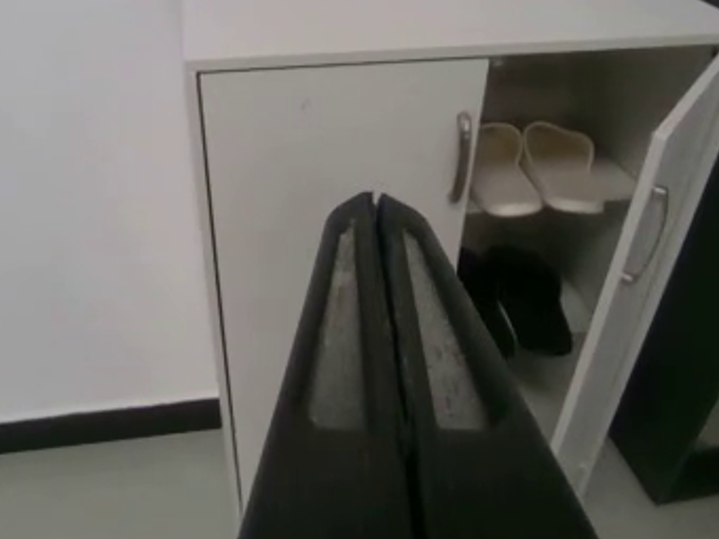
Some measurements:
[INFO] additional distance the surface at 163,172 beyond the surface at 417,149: 25 centimetres.
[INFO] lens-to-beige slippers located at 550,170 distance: 76 centimetres.
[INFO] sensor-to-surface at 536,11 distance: 60 centimetres.
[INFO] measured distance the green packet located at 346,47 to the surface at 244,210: Green packet not visible.
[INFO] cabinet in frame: Yes.
